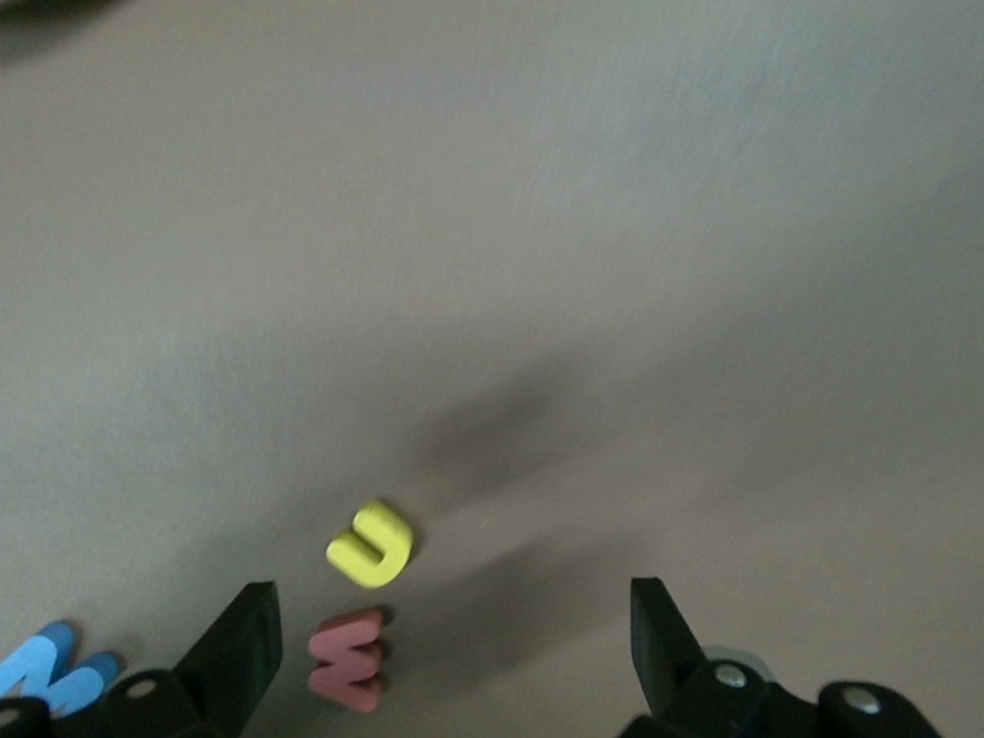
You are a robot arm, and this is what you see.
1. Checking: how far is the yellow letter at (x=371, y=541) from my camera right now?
About 20.6 cm
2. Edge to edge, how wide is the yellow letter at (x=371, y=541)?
About 2.7 cm
